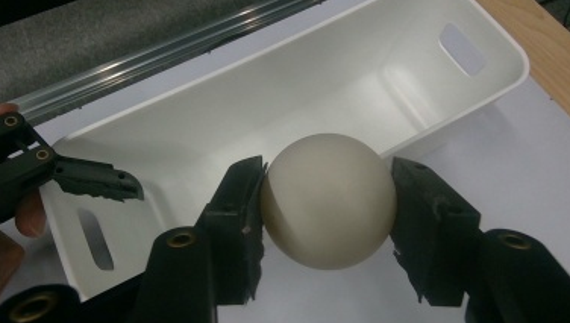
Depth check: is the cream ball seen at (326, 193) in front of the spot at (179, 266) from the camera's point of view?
No

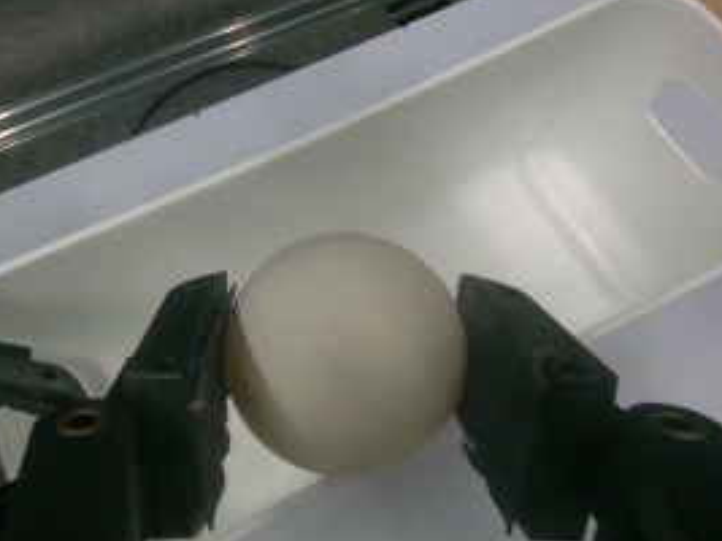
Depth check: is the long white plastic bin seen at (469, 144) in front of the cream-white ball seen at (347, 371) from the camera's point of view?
No

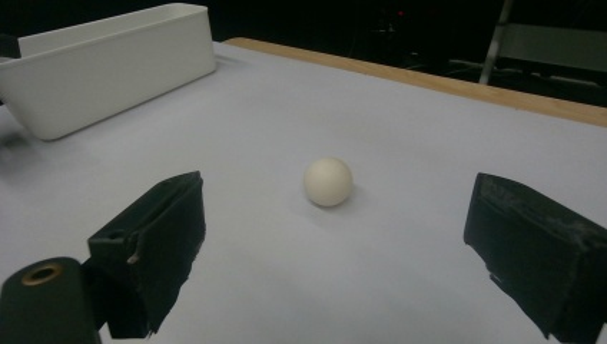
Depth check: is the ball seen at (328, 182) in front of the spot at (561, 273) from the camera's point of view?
No

